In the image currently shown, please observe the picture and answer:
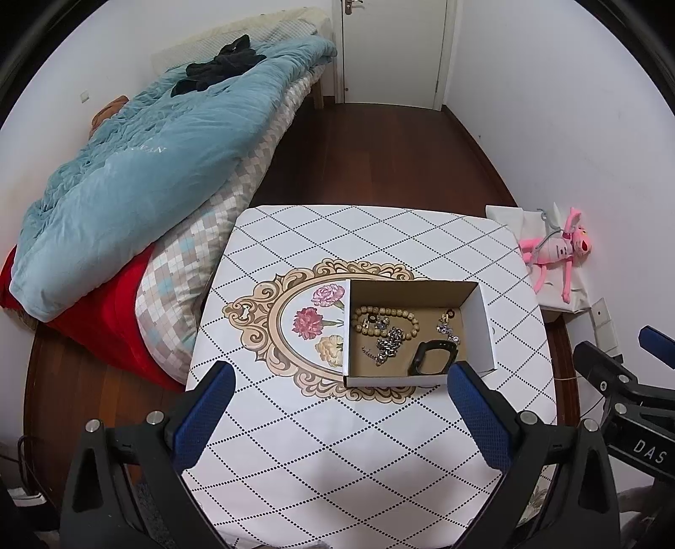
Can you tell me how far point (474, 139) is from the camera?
1.350 metres

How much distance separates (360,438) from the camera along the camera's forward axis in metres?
0.274

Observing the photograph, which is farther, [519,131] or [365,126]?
[365,126]

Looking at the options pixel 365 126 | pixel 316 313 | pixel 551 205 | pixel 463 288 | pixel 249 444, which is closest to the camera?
pixel 249 444

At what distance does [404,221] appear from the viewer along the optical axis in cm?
45.1

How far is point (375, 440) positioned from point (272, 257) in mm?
315

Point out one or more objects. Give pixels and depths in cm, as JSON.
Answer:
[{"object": "gold floral medallion", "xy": [291, 333], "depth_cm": 34.7}]

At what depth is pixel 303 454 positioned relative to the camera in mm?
264

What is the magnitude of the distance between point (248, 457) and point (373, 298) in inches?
10.52

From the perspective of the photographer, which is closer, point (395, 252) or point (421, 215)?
point (395, 252)

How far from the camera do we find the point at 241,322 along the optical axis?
356 millimetres

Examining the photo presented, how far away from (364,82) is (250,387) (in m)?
2.238

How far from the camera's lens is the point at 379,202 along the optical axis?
1118mm

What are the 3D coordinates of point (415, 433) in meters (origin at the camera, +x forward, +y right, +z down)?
(0.275, 0.094, 0.181)

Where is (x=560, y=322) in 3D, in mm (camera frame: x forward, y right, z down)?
(706, 834, 136)

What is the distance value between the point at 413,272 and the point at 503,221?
25.62 inches

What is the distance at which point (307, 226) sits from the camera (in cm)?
44.7

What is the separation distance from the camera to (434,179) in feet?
3.994
